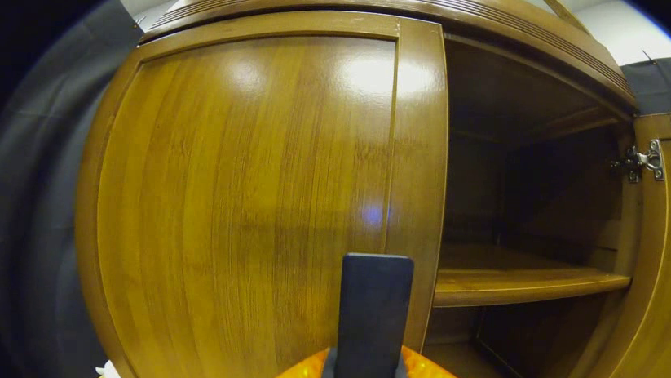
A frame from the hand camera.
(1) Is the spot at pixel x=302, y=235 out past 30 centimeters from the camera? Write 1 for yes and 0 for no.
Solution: 0
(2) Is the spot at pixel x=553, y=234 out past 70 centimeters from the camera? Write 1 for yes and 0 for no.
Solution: 0
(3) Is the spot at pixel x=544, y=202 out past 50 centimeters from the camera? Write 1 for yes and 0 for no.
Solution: 0
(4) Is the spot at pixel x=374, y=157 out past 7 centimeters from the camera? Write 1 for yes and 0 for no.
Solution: 1
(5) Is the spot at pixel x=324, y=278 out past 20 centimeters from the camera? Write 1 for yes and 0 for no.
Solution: 0
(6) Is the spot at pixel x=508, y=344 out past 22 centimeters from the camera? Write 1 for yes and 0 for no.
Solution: 1
